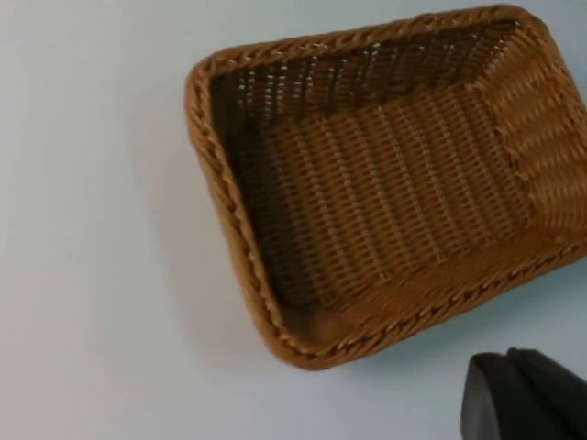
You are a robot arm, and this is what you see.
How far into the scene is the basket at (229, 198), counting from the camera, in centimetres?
about 33.5 cm

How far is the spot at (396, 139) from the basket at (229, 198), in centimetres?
about 17.2 cm

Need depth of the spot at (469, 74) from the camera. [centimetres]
about 47.9 cm

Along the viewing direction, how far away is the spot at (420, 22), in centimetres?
about 40.8 cm

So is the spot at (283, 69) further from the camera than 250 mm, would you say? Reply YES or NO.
YES

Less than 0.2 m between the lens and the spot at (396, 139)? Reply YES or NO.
NO

